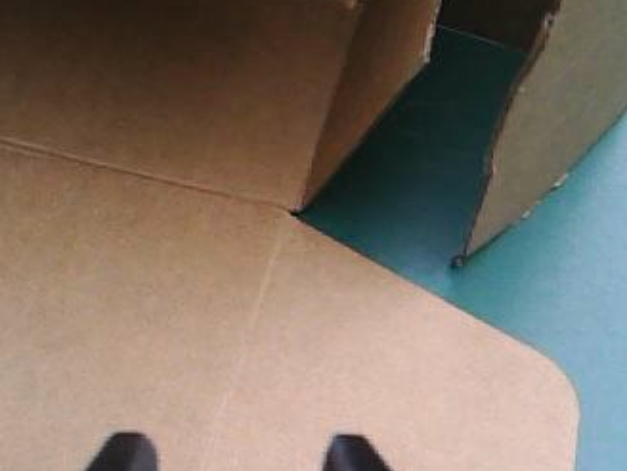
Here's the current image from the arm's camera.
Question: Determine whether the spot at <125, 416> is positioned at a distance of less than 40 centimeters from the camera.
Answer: Yes.

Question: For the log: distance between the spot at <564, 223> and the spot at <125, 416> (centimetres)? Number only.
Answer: 15

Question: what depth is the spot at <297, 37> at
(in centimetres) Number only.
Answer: 35

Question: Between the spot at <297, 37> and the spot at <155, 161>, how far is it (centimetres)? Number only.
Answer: 7

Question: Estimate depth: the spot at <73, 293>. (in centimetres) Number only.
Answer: 29

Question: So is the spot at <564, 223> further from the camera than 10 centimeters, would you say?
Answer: Yes.

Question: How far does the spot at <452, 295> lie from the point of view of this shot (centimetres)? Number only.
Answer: 30

